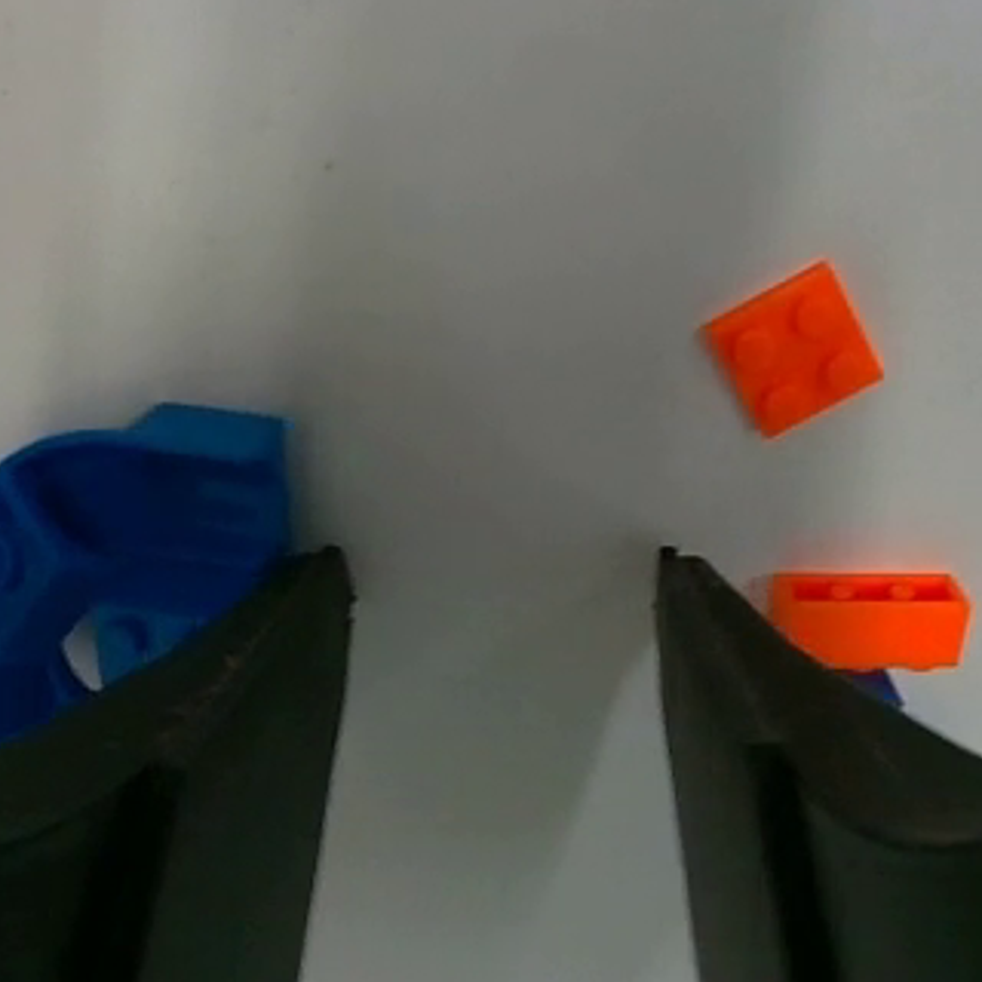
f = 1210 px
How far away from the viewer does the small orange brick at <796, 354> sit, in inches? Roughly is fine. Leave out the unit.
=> 6
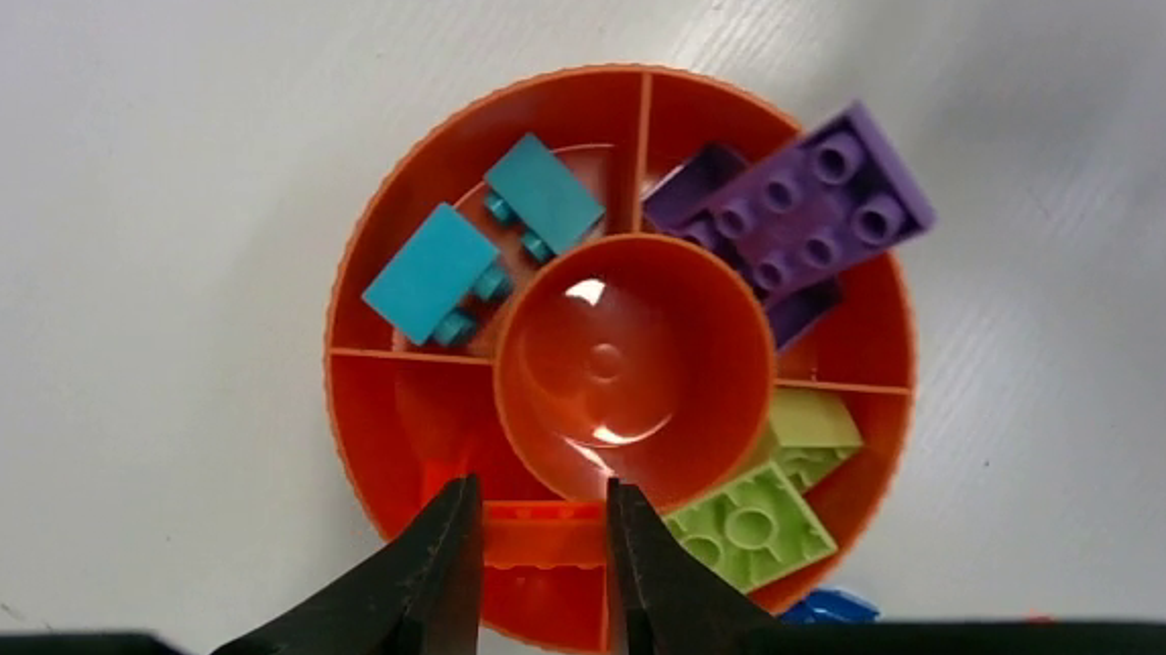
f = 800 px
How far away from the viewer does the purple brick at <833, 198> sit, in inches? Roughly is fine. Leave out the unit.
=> 7
